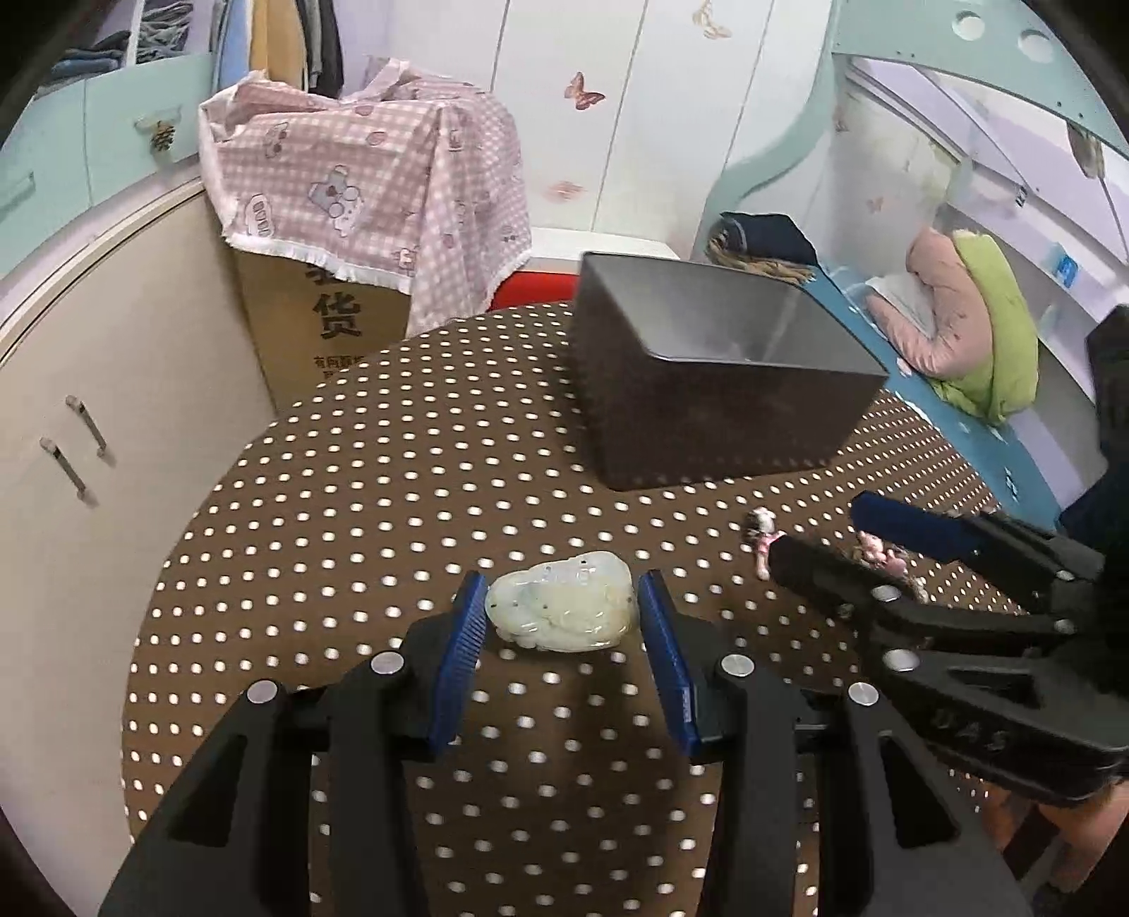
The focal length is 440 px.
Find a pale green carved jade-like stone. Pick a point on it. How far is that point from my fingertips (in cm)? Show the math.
Where the fingertips would meet: pixel (565, 586), depth ≈ 13.1 cm
Pale green carved jade-like stone: pixel (562, 611), depth ≈ 11.7 cm
Ahead = object depth - fingertip depth = 11.7 - 13.1 = -1.4 cm
Right of the fingertips ≈ -0.1 cm
Down from the fingertips ≈ 0.4 cm
Total distance = sqrt(ahead^2 + right^2 + down^2) = sqrt((-1.4)^2 + (-0.1)^2 + 0.4^2) = 1.5 cm
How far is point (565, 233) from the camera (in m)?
1.281
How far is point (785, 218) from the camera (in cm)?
118.7
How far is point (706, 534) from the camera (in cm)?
17.9
